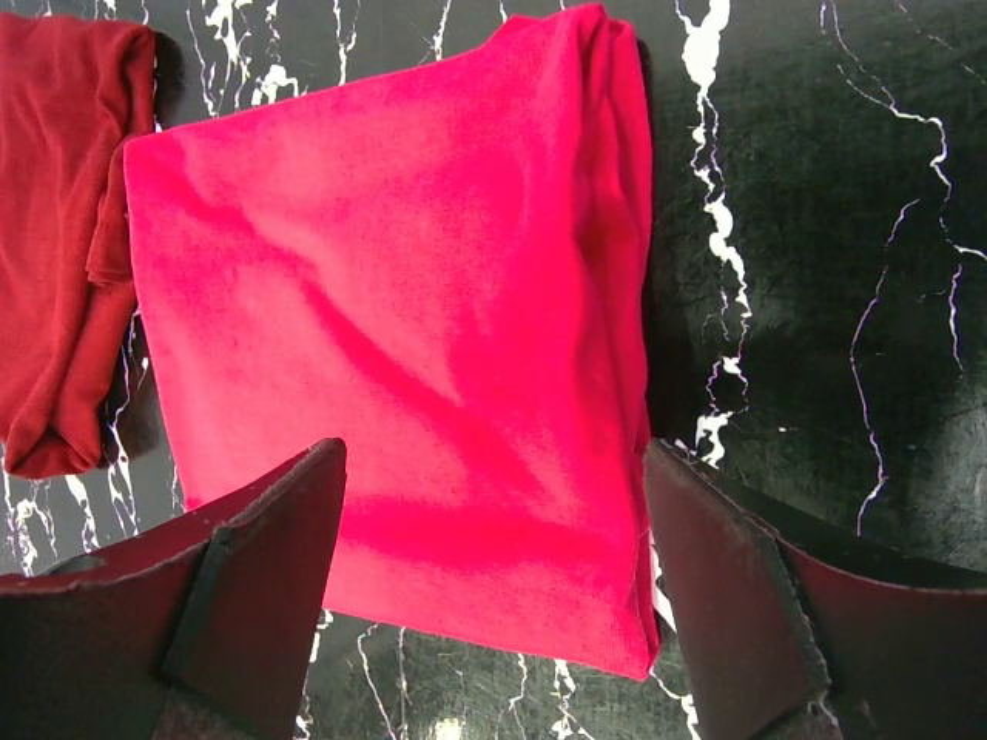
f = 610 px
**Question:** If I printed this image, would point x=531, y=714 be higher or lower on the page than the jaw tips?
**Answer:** Lower.

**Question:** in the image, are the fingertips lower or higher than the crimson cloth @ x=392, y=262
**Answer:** Lower.

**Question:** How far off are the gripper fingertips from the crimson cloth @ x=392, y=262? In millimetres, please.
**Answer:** 96mm.

